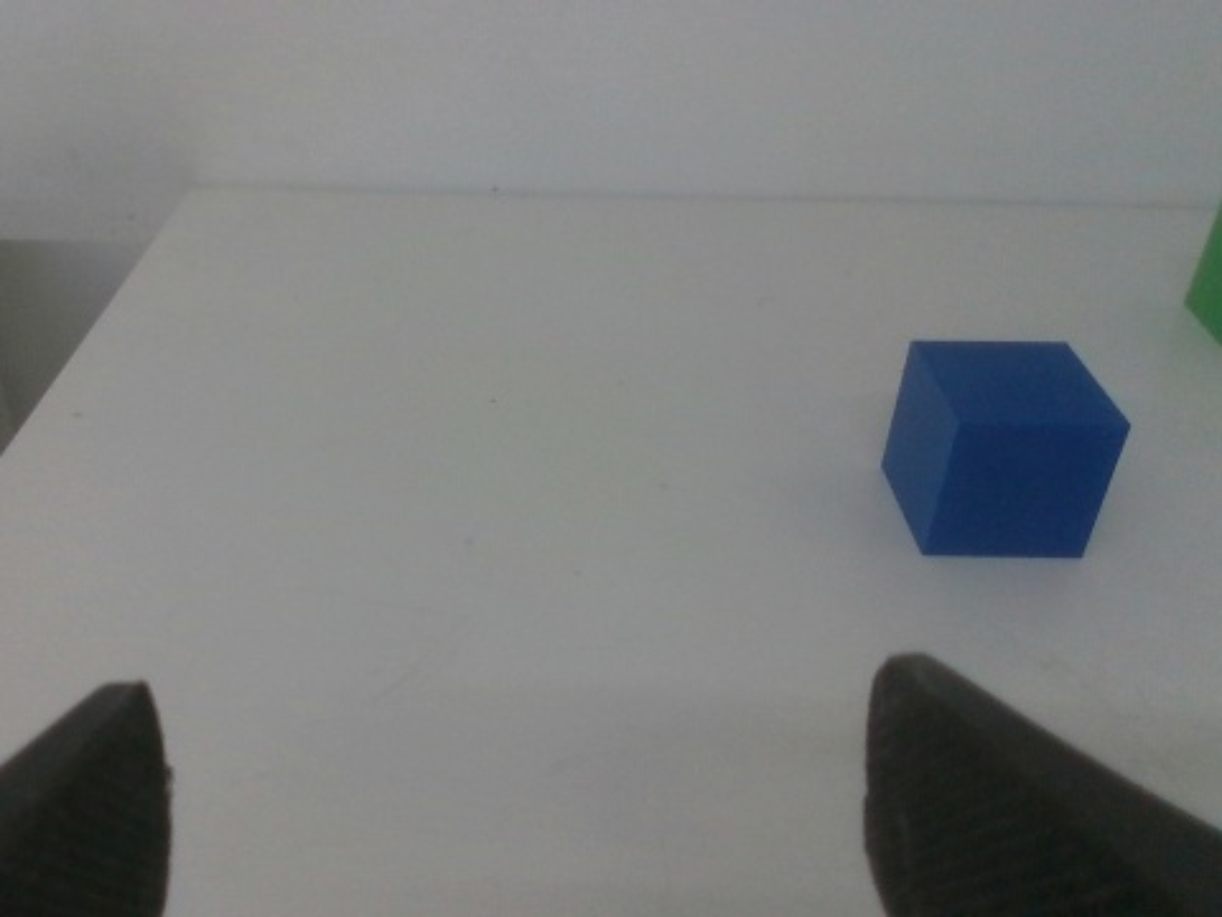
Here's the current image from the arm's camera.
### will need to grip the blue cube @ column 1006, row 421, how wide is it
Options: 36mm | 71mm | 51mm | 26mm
71mm

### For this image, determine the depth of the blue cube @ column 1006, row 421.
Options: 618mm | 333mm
333mm

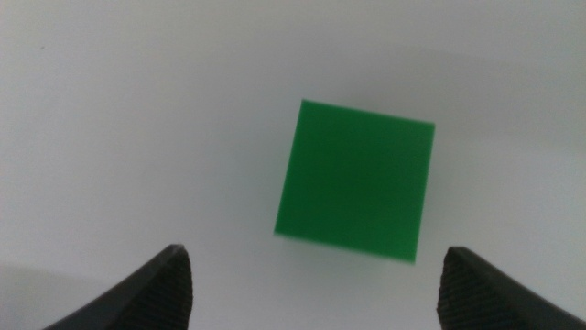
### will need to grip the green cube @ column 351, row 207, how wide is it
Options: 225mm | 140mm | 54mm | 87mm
54mm

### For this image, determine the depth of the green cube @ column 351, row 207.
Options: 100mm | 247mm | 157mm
157mm

